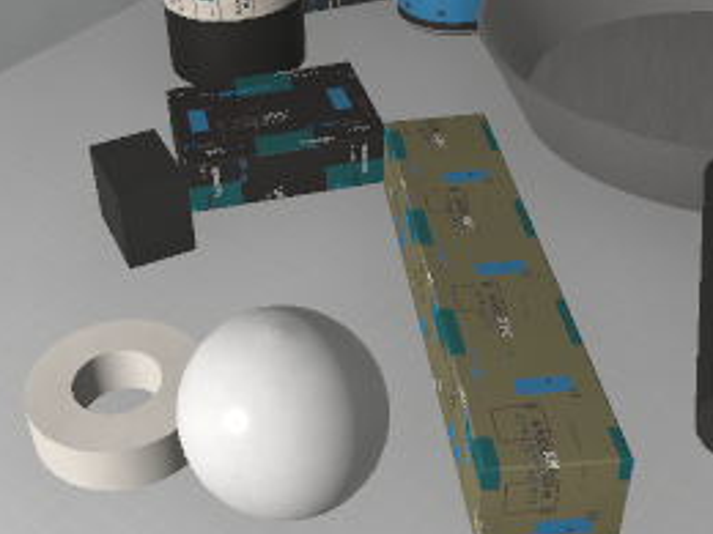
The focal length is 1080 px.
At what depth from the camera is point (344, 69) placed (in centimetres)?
53.3

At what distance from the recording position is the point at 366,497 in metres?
0.358

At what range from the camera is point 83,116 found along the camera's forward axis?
21.86 inches

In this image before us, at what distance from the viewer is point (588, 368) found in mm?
353

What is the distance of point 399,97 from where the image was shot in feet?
1.843

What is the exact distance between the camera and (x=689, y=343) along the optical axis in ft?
1.361

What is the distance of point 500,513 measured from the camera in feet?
1.092

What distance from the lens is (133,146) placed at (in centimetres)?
45.9

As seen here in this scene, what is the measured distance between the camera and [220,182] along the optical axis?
477mm
